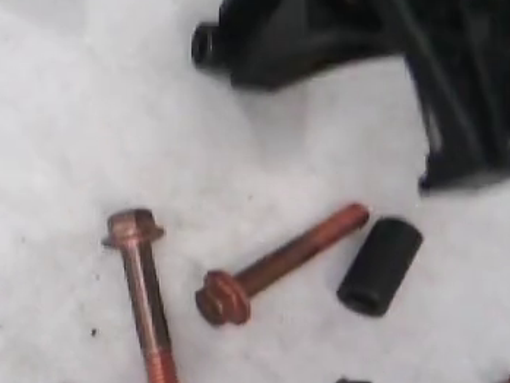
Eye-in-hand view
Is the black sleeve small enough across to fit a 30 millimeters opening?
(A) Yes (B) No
A
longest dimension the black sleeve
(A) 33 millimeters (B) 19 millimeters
A
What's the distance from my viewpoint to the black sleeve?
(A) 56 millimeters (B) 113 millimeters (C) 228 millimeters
C
